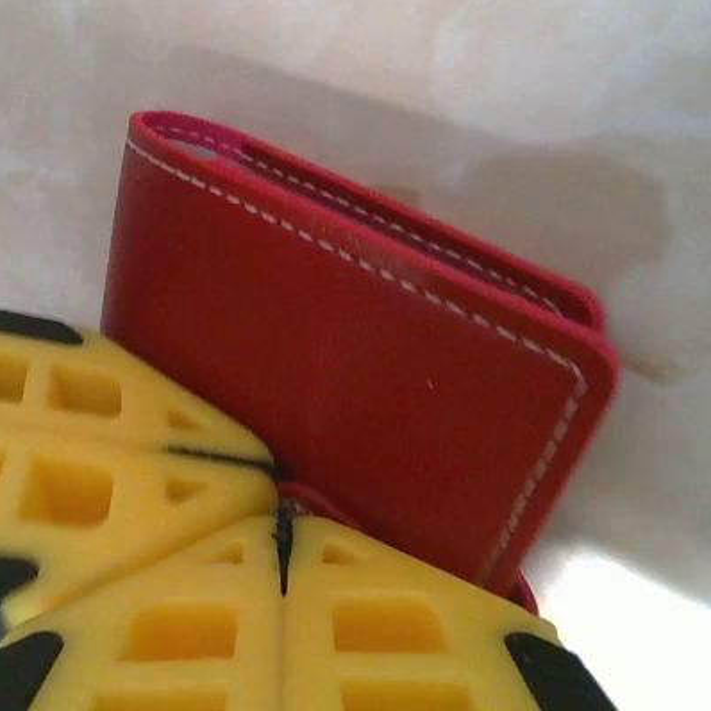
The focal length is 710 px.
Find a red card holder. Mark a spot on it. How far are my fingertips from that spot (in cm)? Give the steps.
Where the fingertips would meet: pixel (287, 555), depth ≈ 9.3 cm
Red card holder: pixel (422, 376), depth ≈ 8.4 cm
Forward = object depth - fingertip depth = 8.4 - 9.3 = -0.9 cm
Right of the fingertips ≈ 1.6 cm
Down from the fingertips ≈ -2.5 cm
Straight-line distance = sqrt(forward^2 + right^2 + down^2) = sqrt((-0.9)^2 + 1.6^2 + (-2.5)^2) = 3.1 cm
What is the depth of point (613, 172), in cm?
8.2
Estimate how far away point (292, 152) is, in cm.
10.8
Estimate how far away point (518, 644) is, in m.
0.060
